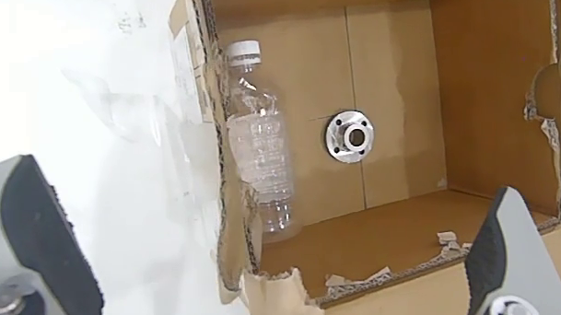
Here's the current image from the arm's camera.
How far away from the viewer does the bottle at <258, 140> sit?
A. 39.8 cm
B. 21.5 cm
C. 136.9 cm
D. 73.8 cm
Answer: A
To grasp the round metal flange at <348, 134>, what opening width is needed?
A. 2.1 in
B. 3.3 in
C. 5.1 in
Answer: A
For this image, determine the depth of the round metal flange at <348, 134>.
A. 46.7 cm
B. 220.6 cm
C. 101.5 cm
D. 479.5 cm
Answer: A
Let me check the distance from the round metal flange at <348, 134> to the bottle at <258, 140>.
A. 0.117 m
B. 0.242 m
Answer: A
